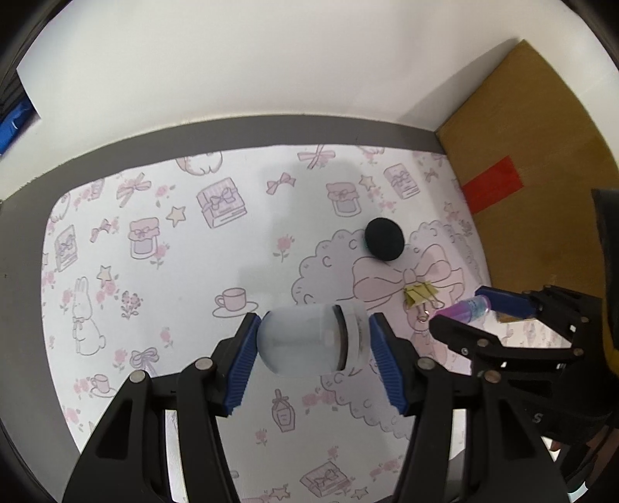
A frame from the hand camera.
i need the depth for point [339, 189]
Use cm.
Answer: approximately 21.4 centimeters
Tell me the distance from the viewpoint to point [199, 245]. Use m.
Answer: approximately 0.171 meters
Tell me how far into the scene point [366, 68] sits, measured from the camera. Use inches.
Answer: approximately 7.0 inches
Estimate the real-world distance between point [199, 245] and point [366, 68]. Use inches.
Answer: approximately 8.9 inches
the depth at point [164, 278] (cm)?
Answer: approximately 15.8 centimeters
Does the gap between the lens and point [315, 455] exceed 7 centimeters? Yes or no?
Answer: yes
